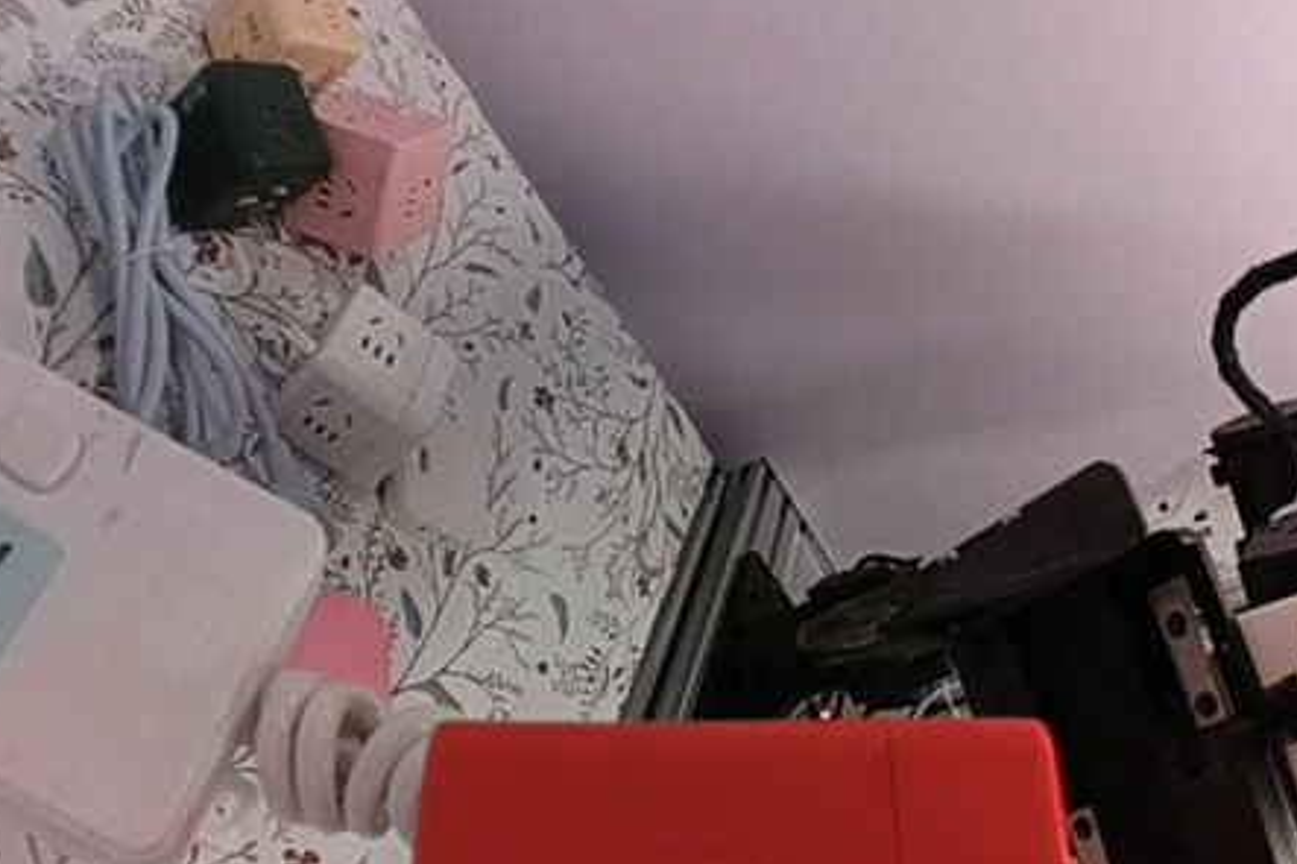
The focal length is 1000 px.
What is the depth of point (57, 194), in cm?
31.9
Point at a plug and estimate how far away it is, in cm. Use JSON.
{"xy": [361, 402], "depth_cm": 37.5}
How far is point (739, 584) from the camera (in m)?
0.709
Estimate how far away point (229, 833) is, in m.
0.311
